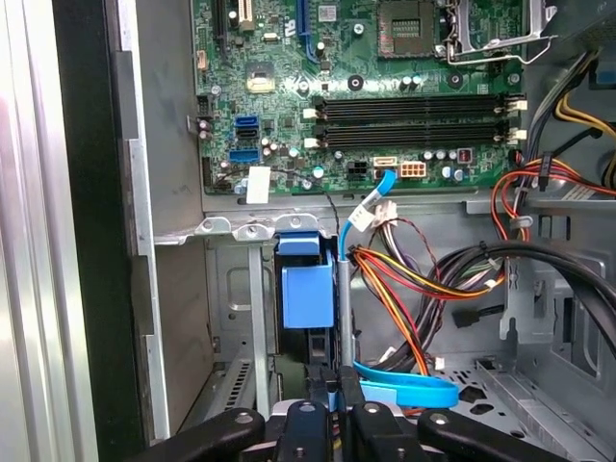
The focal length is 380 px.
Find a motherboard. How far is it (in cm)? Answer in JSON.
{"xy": [332, 93], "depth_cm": 28.8}
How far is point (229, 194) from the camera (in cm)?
30.0
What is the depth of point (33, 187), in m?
0.32
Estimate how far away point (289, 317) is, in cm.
15.9
